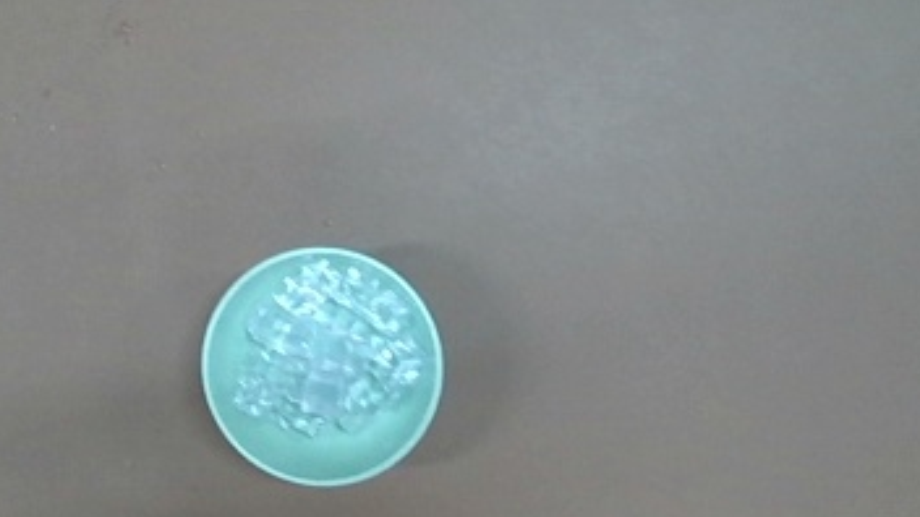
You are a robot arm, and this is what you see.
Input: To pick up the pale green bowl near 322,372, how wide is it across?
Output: 13.6 cm
